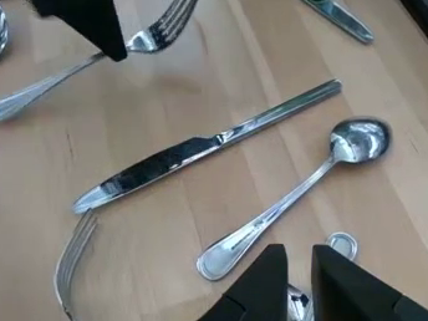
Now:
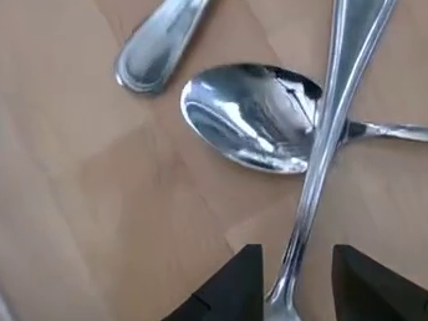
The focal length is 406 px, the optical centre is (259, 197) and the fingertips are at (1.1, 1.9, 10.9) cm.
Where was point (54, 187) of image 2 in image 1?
[142, 319]
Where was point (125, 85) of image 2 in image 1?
[199, 272]
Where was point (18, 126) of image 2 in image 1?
[132, 279]
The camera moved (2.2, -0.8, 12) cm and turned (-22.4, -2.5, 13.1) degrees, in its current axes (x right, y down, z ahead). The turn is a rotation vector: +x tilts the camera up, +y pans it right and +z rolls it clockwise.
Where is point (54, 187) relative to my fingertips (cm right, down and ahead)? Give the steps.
Match in image 1: (142, 319)
Lens distortion: small
Corrected for the turn = (142, 319) rotated by (22.4, 2.5, -13.1) degrees = (177, 177)
Disparity in x = 177 - 54 = 123 px
Pixels from centre = 177 - 259 = -82 px
Depth = (focal length * move right - pixels from centre * move ahead) / disparity = (406 * 2.2 - (-82) * 12) / 123 = (893.2 - (-984)) / 123 = 1877.2 / 123 = 15.3 cm
Right of the camera = (x - centre x) * depth / focal length = (54 - 259) * 15.3 / 406 = -7.7 cm
Down from the camera = (y - centre y) * depth / focal length = (187 - 197) * 15.3 / 406 = -0.4 cm
From the fingertips = (right, down, depth) - fingertips = (-7.7, -0.4, 15.3) - (1.1, 1.9, 10.9) = (-8.8, -2.3, 4.4) cm
Would closing now pinch that exact spot? no
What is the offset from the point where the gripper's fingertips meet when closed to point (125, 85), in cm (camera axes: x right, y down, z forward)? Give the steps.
Match in image 1: (199, 272)
Lens distortion: small
Corrected for the turn = (199, 272) rotated by (22.4, 2.5, -13.1) degrees = (217, 122)
Disparity in x = 217 - 125 = 92 px
Pixels from centre = 217 - 259 = -42 px
Depth = (focal length * move right - pixels from centre * move ahead) / disparity = (406 * 2.2 - (-42) * 12) / 92 = (893.2 - (-504)) / 92 = 1397.2 / 92 = 15.2 cm
Right of the camera = (x - centre x) * depth / focal length = (125 - 259) * 15.2 / 406 = -5.0 cm
Down from the camera = (y - centre y) * depth / focal length = (85 - 197) * 15.2 / 406 = -4.2 cm
From the fingertips = (right, down, depth) - fingertips = (-5.0, -4.2, 15.2) - (1.1, 1.9, 10.9) = (-6.1, -6.1, 4.3) cm
Would closing now pinch that exact spot? no
